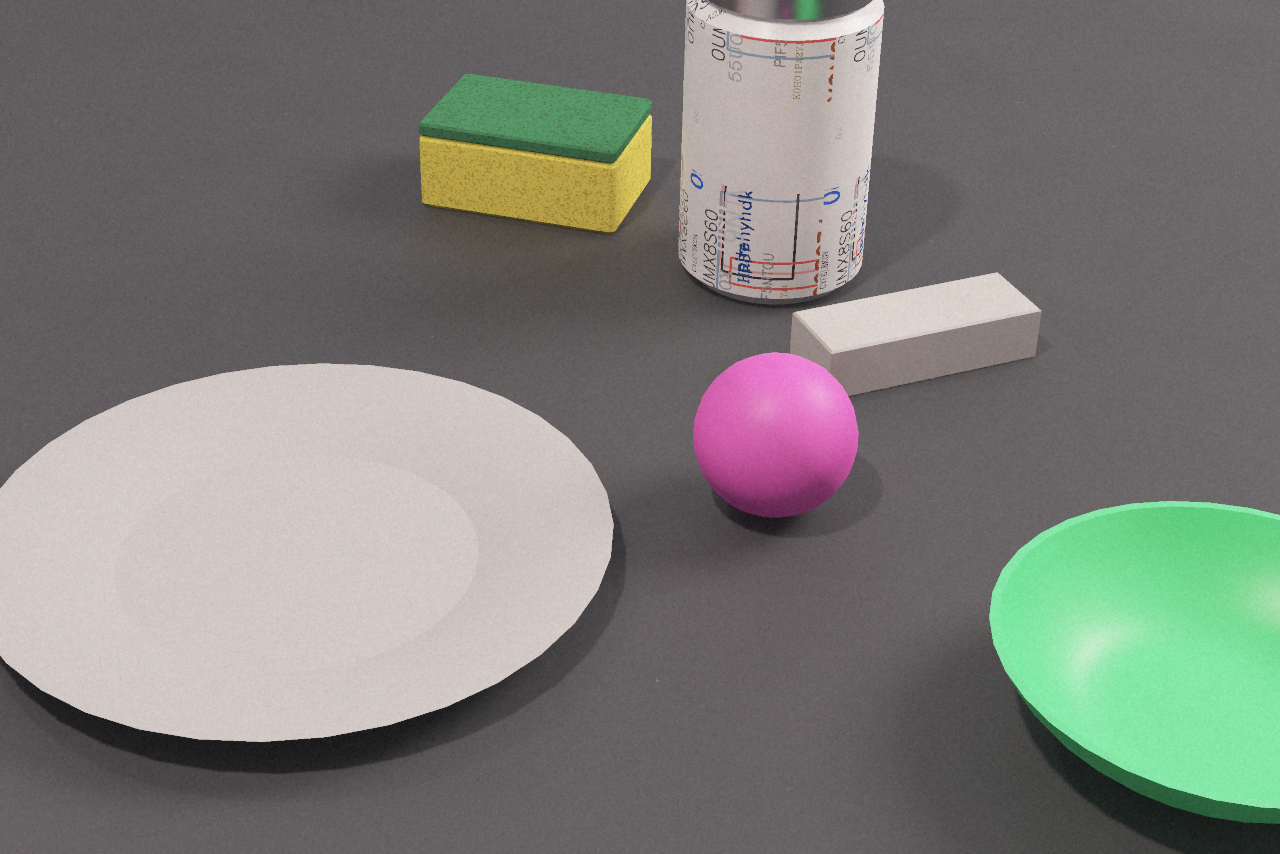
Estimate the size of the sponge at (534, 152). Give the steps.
True size ≈ 10.3 cm
Edges: (420, 137), (650, 169)
Apparent size = √((650 − 420)² + (169 − 137)²) = 232 px
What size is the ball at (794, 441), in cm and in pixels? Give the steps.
True size ≈ 5.5 cm
Edges: (698, 409), (853, 461)
Apparent size = √((853 − 698)² + (461 − 409)²) = 163 px
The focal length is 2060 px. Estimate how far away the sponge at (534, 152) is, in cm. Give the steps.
Distance = focal length × true size ÷ apparent size = 2060 × 10.3 ÷ 232 = 91.5 cm
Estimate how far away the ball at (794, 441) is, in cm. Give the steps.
Distance = focal length × true size ÷ apparent size = 2060 × 5.5 ÷ 163 = 69.5 cm
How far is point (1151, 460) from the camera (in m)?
0.75
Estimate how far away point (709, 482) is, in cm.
70.9
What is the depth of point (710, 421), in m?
0.70
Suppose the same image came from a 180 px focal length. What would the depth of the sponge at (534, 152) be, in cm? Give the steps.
Distance = focal length × true size ÷ apparent size = 180 × 10.3 ÷ 232 = 8.0 cm
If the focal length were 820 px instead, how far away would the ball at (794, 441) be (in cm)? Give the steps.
Distance = focal length × true size ÷ apparent size = 820 × 5.5 ÷ 163 = 27.7 cm
